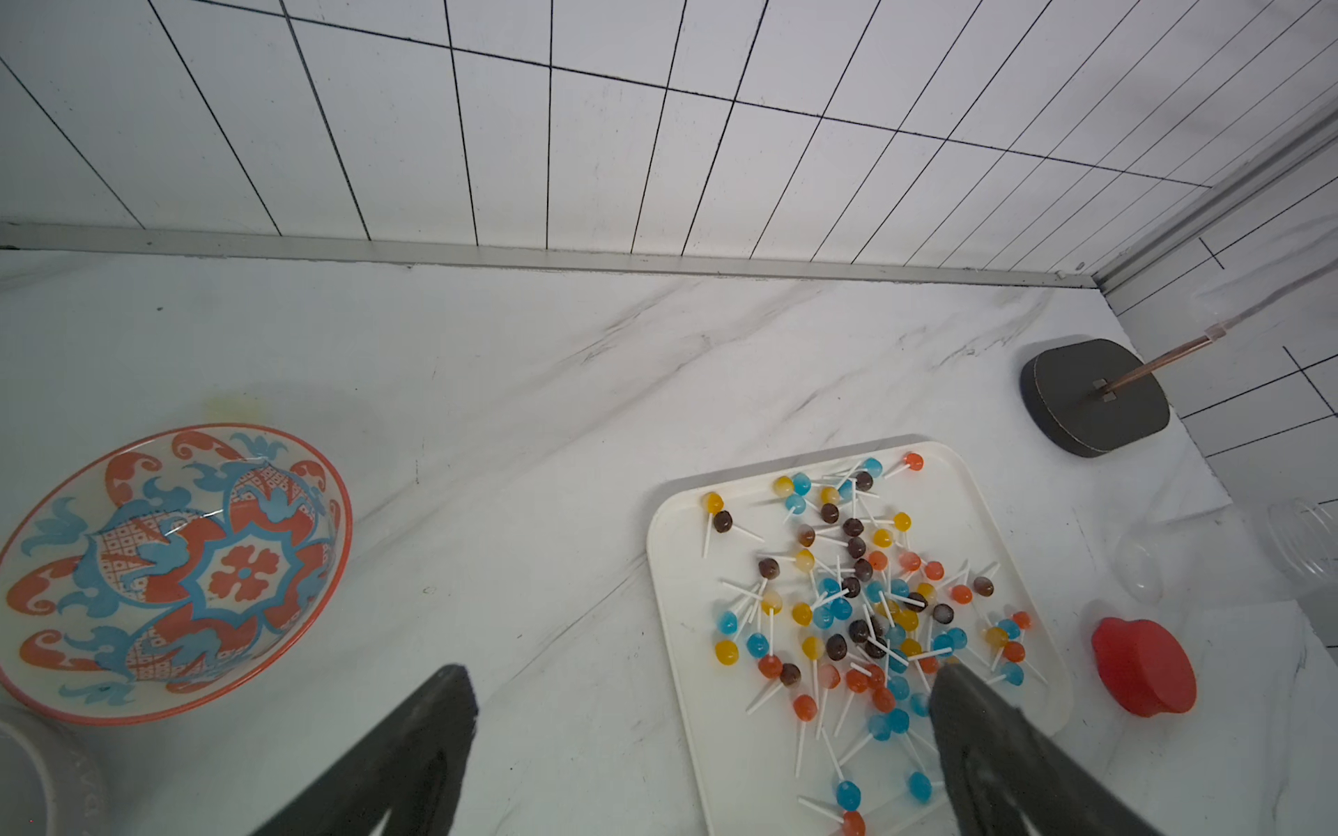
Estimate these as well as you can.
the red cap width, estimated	7.4 cm
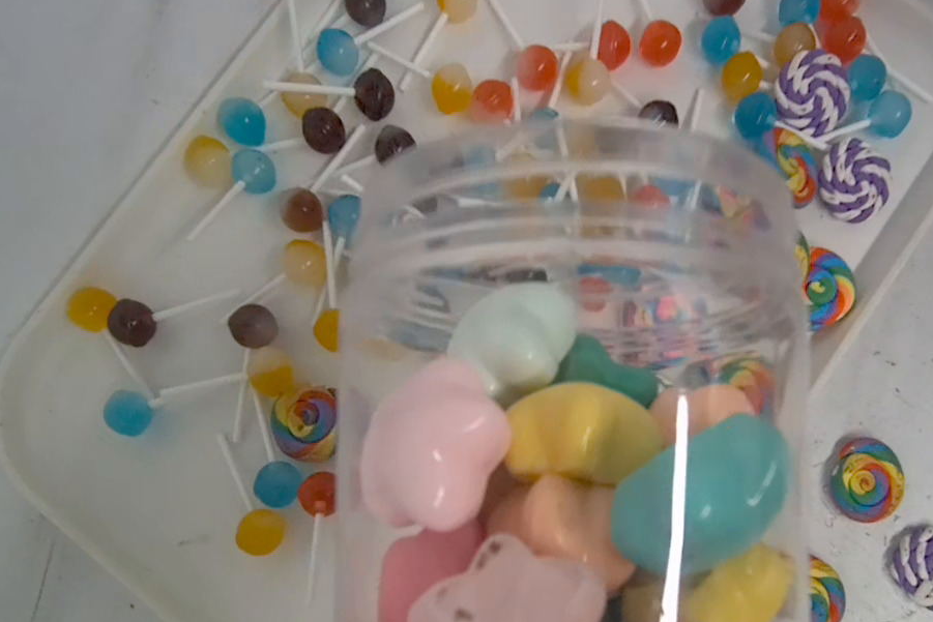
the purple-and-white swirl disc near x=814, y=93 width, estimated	2.6 cm
